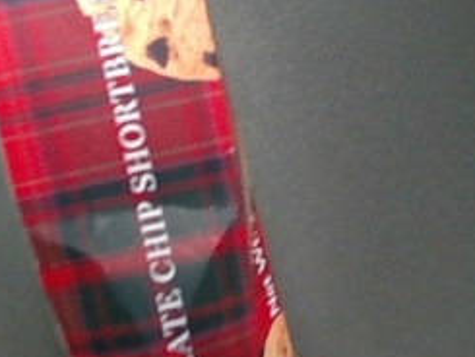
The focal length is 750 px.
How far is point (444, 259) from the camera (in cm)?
22.2
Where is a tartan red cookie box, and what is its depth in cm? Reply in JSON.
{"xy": [138, 224], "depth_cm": 14.8}
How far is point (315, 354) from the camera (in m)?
0.223
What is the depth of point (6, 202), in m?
0.211
